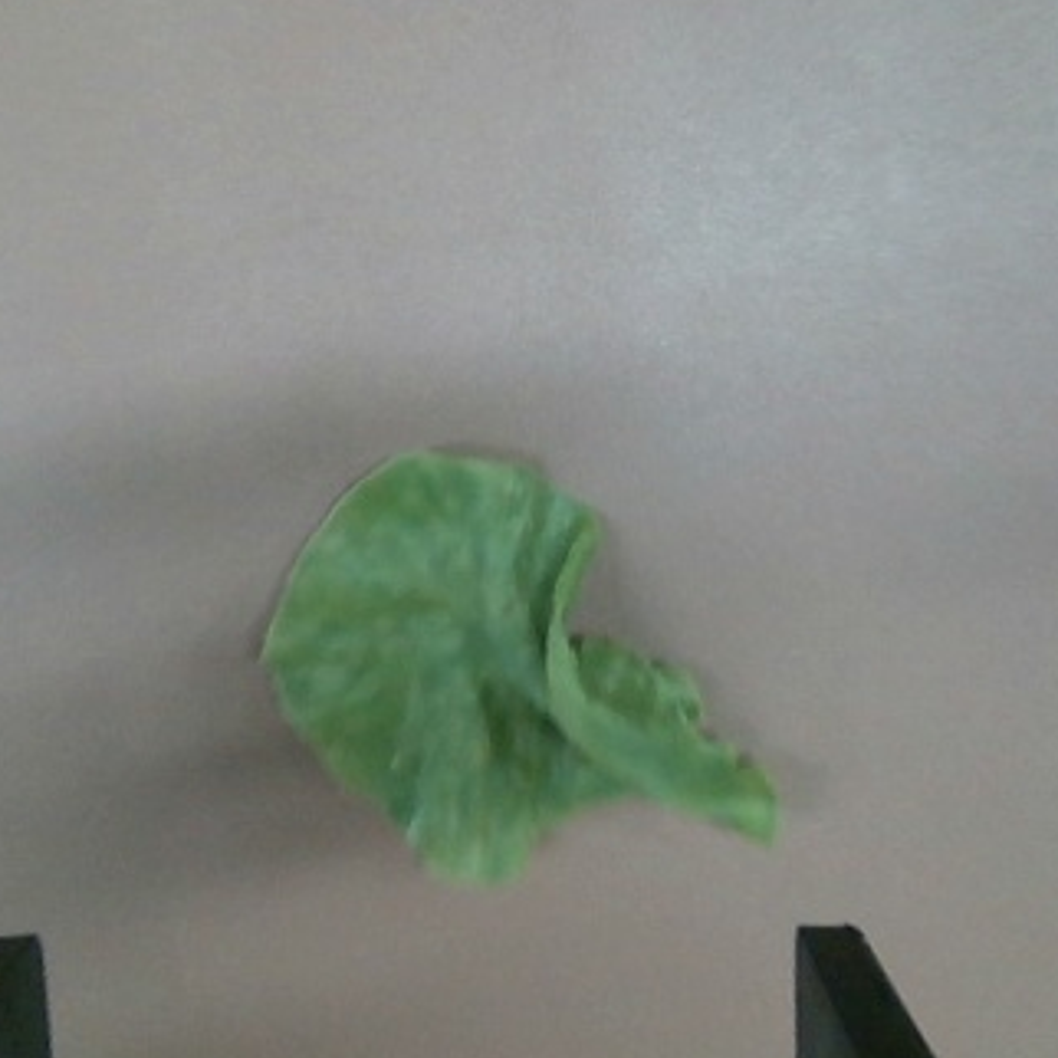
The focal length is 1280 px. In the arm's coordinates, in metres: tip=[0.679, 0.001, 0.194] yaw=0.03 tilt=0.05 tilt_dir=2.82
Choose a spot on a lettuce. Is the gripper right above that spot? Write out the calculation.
Lettuce: at (487, 671)
Going straight down, the gripper lands at: (502, 627)
Error right in the image ~ -0.004 m
Error up in the image ~ -0.014 m
Image right, in the arm's axes = (cos(yaw), sin(yaw)) = (cos(0.03), sin(0.03)) = (1.000, 0.030)
Image up, in the arm's axes = (-sin(yaw), cos(yaw)) = (-0.030, 1.000)
Move = error right * image right + error up * image up = -0.004 * (1.000, 0.030) + (-0.014) * (-0.030, 1.000) = (-0.004, -0.014) m
New position = tip + move = (0.679, 0.001) + (-0.004, -0.014) = (0.675, -0.013) m
Length of the move = sqrt((-0.004)**2 + (-0.014)**2) = 0.015 m
Lined up (within 0.02 m)? 0.015 < 0.02, so yes
